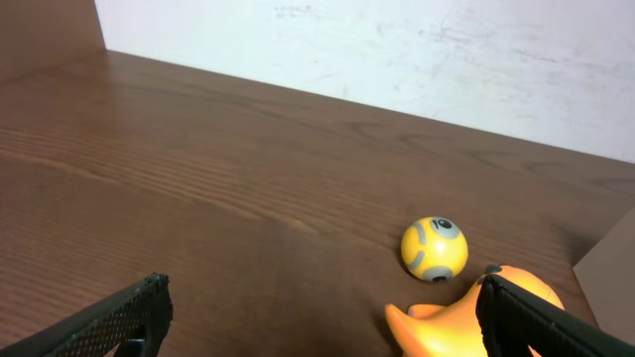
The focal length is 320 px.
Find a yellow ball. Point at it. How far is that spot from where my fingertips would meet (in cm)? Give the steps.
Where the fingertips would meet: pixel (316, 293), depth: about 9.5 cm
Yellow ball: pixel (433, 241), depth: about 27.3 cm
Forward = object depth - fingertip depth = 27.3 - 9.5 = 17.8 cm
Right of the fingertips: about 9.7 cm
Down from the fingertips: about 1.9 cm
Distance = sqrt(forward^2 + right^2 + down^2) = sqrt(17.8^2 + 9.7^2 + 1.9^2) = 20.4 cm
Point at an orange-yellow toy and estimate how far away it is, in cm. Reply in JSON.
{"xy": [438, 332], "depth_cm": 20.1}
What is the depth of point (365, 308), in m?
0.271
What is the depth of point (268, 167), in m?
0.414
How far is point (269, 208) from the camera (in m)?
0.353
